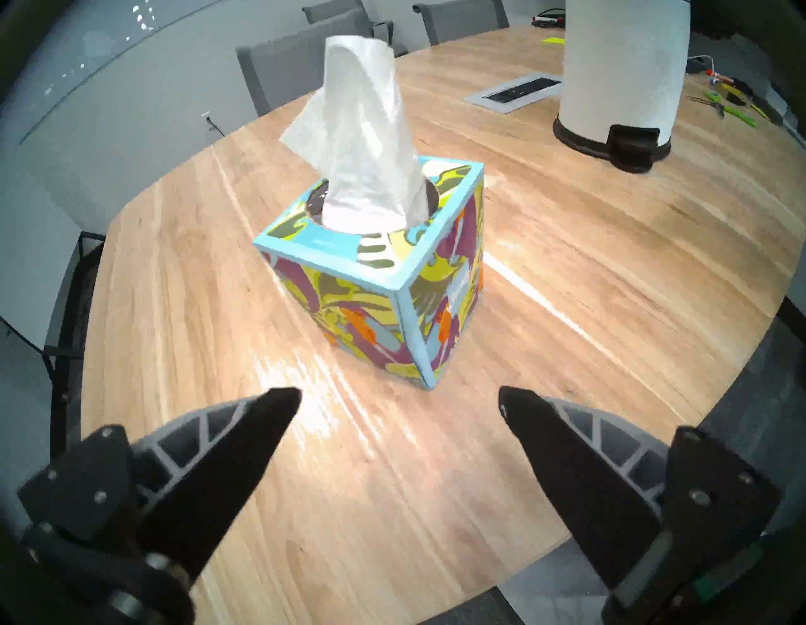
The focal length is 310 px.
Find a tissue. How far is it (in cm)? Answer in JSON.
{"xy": [361, 130], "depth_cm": 14.3}
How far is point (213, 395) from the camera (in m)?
0.279
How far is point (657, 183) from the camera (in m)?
0.336
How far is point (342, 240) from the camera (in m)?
0.165
